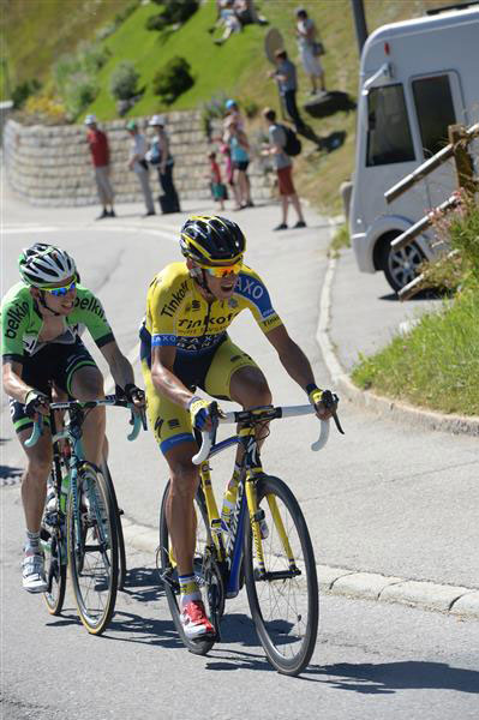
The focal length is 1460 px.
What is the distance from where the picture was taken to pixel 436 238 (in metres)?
14.6

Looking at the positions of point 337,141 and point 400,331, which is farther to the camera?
point 337,141

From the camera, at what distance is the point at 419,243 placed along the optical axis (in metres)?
16.5

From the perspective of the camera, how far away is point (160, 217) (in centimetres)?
3262

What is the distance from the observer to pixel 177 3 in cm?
4381

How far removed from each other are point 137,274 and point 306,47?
31.9 ft

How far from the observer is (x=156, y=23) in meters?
44.7

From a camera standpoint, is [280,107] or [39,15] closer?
[280,107]

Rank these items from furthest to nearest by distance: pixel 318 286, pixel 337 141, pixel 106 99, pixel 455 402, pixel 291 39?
1. pixel 106 99
2. pixel 291 39
3. pixel 337 141
4. pixel 318 286
5. pixel 455 402

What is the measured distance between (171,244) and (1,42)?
38.8 meters

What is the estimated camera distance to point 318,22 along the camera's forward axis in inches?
1490

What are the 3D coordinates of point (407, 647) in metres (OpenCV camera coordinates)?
(0.74, 1.27, 6.45)

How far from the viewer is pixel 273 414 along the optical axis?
625cm

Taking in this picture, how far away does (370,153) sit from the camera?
17.6m

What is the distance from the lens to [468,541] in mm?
7652

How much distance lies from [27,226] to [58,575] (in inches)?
1131

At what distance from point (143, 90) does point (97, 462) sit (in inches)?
1375

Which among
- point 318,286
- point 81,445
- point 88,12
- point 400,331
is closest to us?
point 81,445

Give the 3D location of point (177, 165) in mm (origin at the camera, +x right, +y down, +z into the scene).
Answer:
(-1585, -4952, 37031)

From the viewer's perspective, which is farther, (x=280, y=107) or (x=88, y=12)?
(x=88, y=12)

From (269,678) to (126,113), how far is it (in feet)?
118

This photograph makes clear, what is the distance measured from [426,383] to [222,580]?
477cm

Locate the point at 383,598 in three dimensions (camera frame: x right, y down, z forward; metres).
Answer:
(0.71, 1.17, 7.17)
